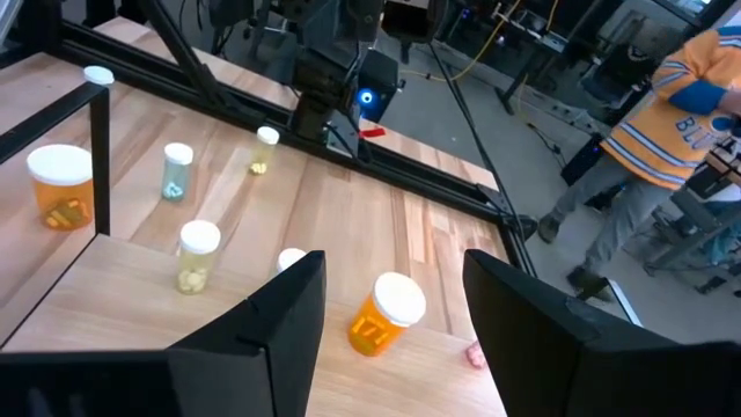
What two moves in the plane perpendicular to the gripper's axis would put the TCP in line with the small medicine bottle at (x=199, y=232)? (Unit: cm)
12.9 centimeters left, 5.5 centimeters down
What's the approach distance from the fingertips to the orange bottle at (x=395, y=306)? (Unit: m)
0.145 meters
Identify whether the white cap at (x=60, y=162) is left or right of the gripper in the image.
left
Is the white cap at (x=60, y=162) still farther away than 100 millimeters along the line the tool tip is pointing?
yes
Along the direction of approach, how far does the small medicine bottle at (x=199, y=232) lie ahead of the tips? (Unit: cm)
14.6 centimeters
